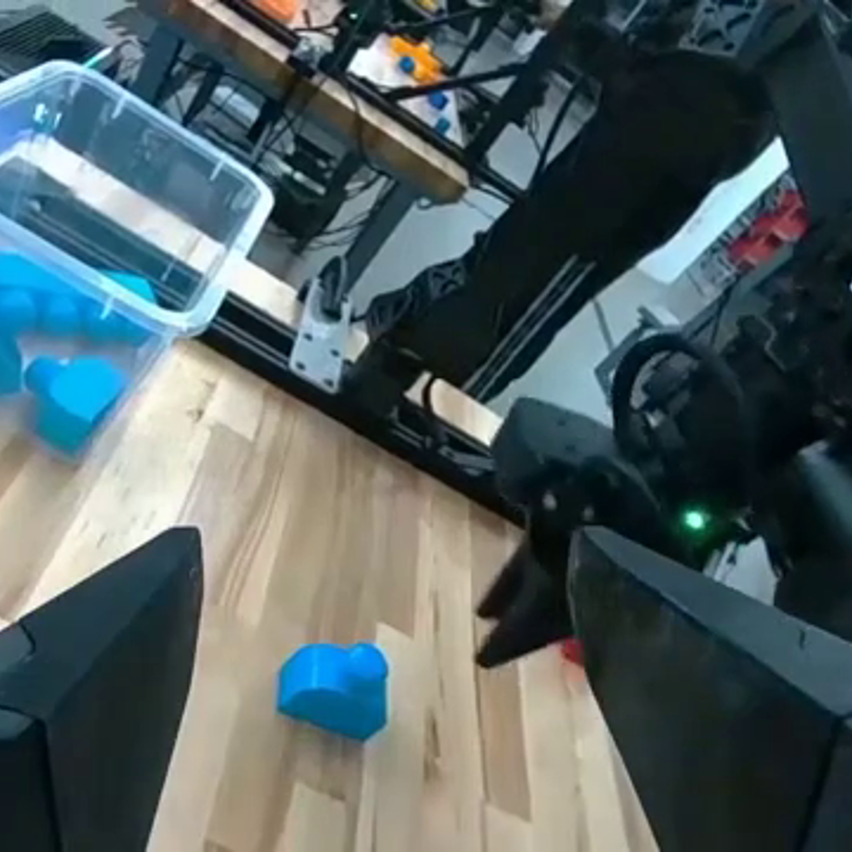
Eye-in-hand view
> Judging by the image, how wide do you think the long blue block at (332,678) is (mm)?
Maybe 64 mm.
